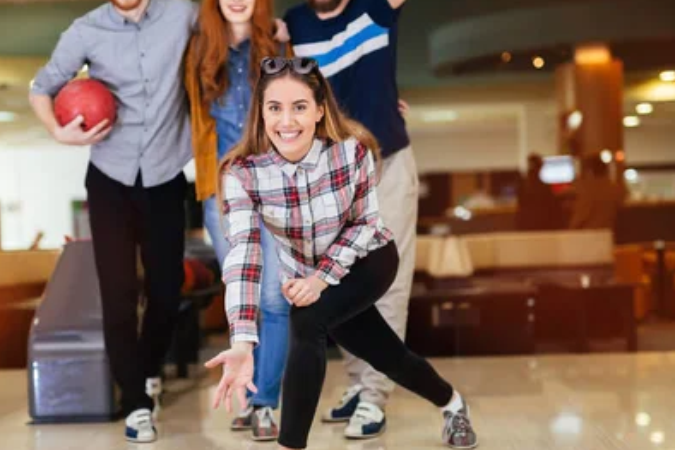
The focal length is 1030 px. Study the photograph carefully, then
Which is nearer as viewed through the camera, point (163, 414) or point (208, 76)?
point (208, 76)

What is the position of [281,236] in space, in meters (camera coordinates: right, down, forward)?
(-0.14, 0.03, 2.50)

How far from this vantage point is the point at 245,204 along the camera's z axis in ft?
7.93

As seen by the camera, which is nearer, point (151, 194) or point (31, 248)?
point (151, 194)

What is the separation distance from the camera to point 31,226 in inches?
249

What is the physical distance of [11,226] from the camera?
19.9 ft

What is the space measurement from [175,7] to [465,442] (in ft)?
5.29

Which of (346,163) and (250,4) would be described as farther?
(250,4)

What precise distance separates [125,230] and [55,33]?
5094 mm

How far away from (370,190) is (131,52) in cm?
113

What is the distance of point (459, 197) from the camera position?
60.8 ft

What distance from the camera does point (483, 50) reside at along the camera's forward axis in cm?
1071

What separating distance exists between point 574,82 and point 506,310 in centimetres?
689

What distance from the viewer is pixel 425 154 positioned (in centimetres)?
1861

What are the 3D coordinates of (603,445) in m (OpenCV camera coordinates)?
(0.74, 0.62, 2.88)

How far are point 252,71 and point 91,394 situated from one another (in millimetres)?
1301

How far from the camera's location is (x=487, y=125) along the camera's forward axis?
17.7 meters

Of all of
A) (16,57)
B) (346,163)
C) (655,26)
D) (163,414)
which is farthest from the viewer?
(655,26)

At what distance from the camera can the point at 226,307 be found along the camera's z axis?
7.67 ft

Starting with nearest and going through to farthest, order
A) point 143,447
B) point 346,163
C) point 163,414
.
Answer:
point 346,163 → point 143,447 → point 163,414

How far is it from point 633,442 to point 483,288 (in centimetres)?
295

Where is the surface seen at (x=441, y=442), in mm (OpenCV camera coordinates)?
(302, 634, 2990)

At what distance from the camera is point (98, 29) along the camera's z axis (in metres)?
3.25
